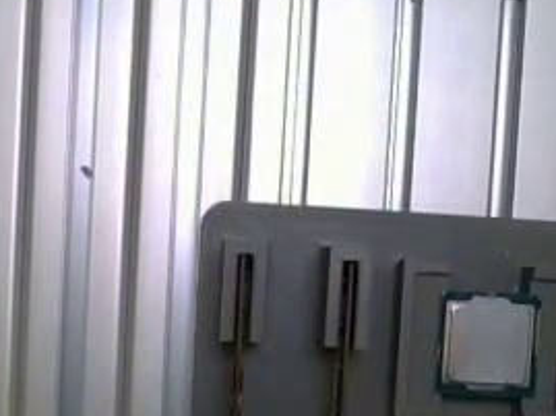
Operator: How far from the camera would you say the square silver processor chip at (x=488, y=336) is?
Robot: approximately 28.9 centimetres
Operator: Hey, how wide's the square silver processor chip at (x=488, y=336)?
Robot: approximately 3.3 centimetres
